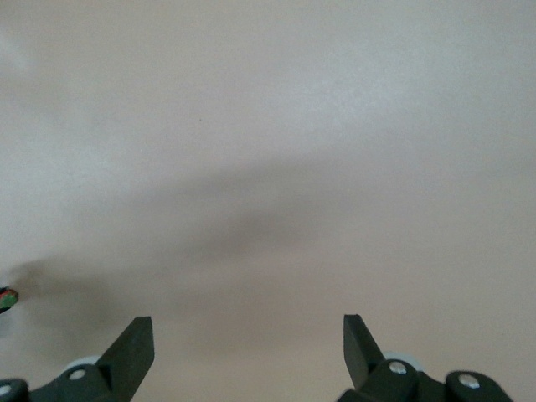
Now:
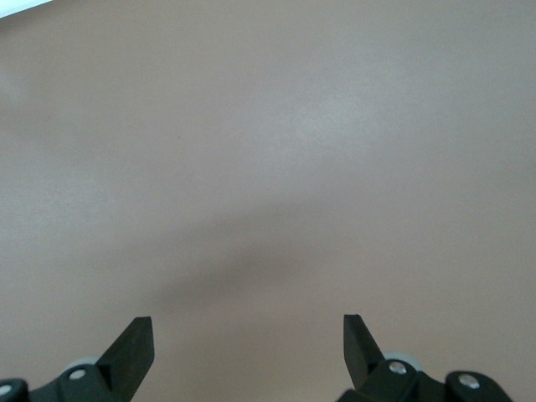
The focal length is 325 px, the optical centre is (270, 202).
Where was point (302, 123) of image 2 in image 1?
[341, 113]
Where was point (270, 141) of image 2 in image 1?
[303, 131]
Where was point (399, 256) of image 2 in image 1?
[435, 267]
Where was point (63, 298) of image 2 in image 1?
[76, 283]
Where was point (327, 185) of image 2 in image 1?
[363, 185]
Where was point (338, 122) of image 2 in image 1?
[383, 114]
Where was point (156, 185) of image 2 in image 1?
[174, 173]
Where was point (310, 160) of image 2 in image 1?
[346, 155]
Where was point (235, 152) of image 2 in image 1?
[263, 141]
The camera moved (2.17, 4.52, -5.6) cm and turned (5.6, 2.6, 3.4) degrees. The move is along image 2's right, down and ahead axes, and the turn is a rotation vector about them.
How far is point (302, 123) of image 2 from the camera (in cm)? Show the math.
Same point in image 1: (341, 113)
Lens distortion: small
With the camera's turn undone = (341, 113) rotated by (-5.6, -2.6, -3.4) degrees = (320, 143)
Shift in y = 143 − 123 = 20 px
Pixels from centre = 143 − 202 = -59 px
Depth = (focal length × move down − pixels from centre × move ahead) / shift = (325 × 4.52 − (-59) × (-5.6)) / 20 = (1469 − 330.4) / 20 = 1138.6 / 20 = 56.9 cm
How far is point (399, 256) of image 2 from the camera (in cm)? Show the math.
Same point in image 1: (435, 267)
Lens distortion: small
With the camera's turn undone = (435, 267) rotated by (-5.6, -2.6, -3.4) degrees = (425, 289)
Shift in y = 289 − 256 = 33 px
Pixels from centre = 289 − 202 = 87 px
Depth = (focal length × move down − pixels from centre × move ahead) / shift = (325 × 4.52 − 87 × (-5.6)) / 33 = (1469 − (-487.2)) / 33 = 1956.2 / 33 = 59.3 cm
